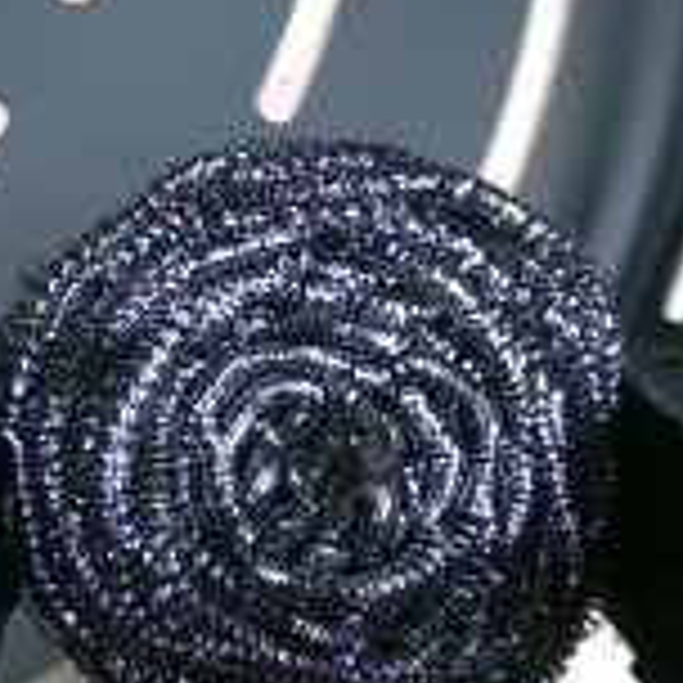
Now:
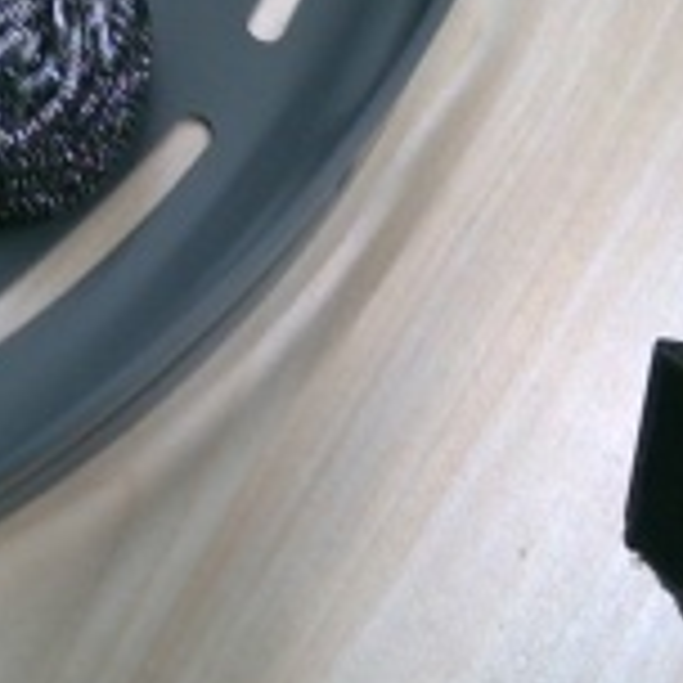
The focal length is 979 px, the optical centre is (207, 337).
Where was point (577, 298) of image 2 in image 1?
out of view
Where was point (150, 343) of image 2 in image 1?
hidden
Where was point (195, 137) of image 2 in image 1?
hidden
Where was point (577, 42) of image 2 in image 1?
out of view
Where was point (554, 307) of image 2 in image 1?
out of view
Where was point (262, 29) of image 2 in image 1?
hidden
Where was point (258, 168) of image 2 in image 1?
hidden
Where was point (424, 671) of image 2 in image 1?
out of view
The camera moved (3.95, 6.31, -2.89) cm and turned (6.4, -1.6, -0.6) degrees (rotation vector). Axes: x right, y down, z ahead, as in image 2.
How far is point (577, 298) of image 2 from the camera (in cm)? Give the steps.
Match in image 1: out of view, so can't triangulate
Depth ≈ 18.6 cm
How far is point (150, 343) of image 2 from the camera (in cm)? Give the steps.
Match in image 1: hidden, so can't triangulate
Depth ≈ 18.0 cm
